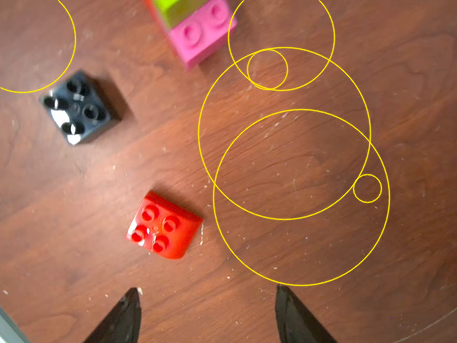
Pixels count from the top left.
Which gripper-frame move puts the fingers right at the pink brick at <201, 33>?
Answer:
left by 6 mm, up by 104 mm and forward by 65 mm
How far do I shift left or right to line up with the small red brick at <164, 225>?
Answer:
left by 34 mm
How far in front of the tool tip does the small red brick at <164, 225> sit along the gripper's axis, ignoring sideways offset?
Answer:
~56 mm
